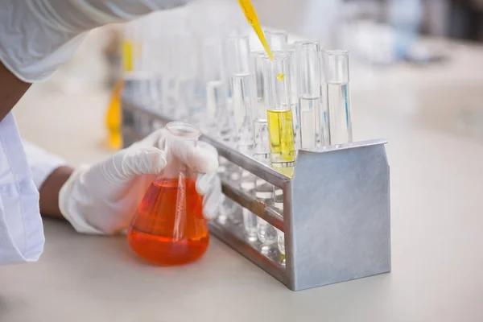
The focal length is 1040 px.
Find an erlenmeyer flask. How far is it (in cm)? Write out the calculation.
Position in the image: (171, 210)
Edges: (164, 265), (182, 123)
Apparent size = √((182 − 164)² + (265 − 123)²) = 143 px
Actual size ≈ 10.4 cm
Depth = focal length × actual size / apparent size = 1040 × 10.4 / 143 = 75.6 cm
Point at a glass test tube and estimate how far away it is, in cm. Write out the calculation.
Position in the image: (218, 109)
Edges: (212, 39), (226, 220)
Apparent size = √((226 − 212)² + (220 − 39)²) = 182 px
Actual size ≈ 14.6 cm
Depth = focal length × actual size / apparent size = 1040 × 14.6 / 182 = 83.4 cm
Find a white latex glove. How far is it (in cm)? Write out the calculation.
Position in the image: (131, 181)
Edges: (60, 207), (216, 157)
Apparent size = √((216 − 60)² + (207 − 157)²) = 164 px
Actual size ≈ 12.7 cm
Depth = focal length × actual size / apparent size = 1040 × 12.7 / 164 = 80.5 cm
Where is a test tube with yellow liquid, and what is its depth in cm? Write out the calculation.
Position in the image: (279, 113)
Edges: (276, 54), (286, 175)
Apparent size = √((286 − 276)² + (175 − 54)²) = 121 px
Actual size ≈ 8.6 cm
Depth = focal length × actual size / apparent size = 1040 × 8.6 / 121 = 73.9 cm
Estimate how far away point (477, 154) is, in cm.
100.2
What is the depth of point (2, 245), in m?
0.693
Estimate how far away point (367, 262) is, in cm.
73.4
